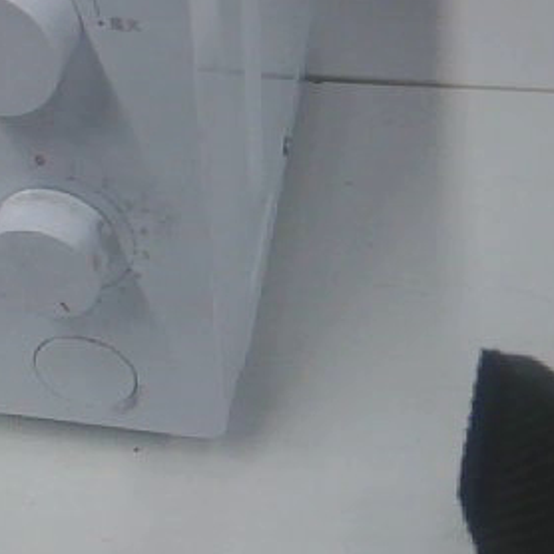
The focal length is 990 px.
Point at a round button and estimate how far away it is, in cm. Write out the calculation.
Position in the image: (84, 375)
Endpoints: (35, 358), (137, 385)
Size in the image = sqrt((137 - 35)**2 + (385 - 358)**2) = 106 px
True size ~ 3.6 cm
Distance = focal length * true size / size in the image = 990 * 3.6 / 106 = 33.6 cm
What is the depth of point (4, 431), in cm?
37.4
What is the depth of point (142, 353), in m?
0.322
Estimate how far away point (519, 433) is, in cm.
10.5
